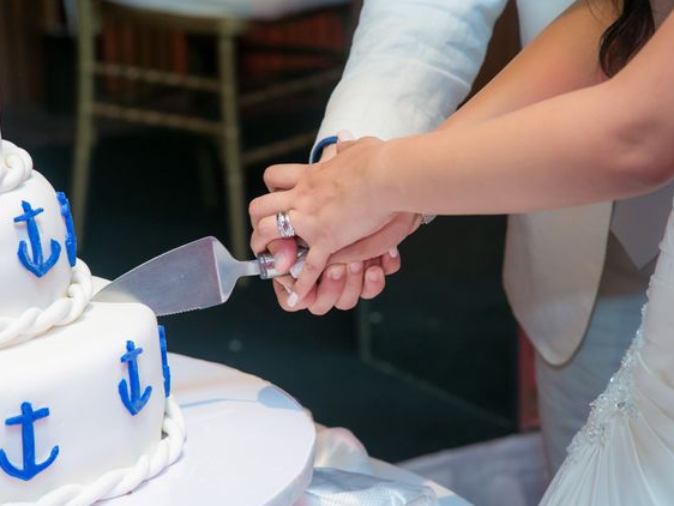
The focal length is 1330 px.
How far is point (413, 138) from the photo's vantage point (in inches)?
42.3

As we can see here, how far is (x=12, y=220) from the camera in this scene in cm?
106

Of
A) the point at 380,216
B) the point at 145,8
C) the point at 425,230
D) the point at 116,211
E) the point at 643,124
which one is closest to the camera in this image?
the point at 643,124

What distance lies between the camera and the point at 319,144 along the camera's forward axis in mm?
1379

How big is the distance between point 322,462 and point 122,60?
3775 mm

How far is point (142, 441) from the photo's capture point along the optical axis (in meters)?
1.12

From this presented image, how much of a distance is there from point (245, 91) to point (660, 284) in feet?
9.25

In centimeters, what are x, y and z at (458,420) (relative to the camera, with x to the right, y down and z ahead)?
(26, 35, 278)

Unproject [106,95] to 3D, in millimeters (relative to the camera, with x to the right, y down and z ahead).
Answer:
(-862, -589, 4933)

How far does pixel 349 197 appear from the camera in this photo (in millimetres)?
1156

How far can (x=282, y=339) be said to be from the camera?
3.15 m

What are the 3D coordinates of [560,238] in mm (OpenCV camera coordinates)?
(251, -17, 1490)

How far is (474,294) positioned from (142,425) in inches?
65.1

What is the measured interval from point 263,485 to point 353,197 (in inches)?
10.2

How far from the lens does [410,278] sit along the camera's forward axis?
9.39 feet

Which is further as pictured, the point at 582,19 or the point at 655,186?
the point at 582,19

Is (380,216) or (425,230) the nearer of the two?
(380,216)

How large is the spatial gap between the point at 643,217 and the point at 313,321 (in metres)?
1.91

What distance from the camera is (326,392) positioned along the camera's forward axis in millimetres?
2889

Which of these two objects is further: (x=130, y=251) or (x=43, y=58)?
(x=43, y=58)

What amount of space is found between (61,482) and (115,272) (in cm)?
236

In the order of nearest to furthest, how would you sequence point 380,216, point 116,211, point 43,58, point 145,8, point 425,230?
point 380,216 < point 425,230 < point 145,8 < point 116,211 < point 43,58

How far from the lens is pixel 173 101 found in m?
4.94
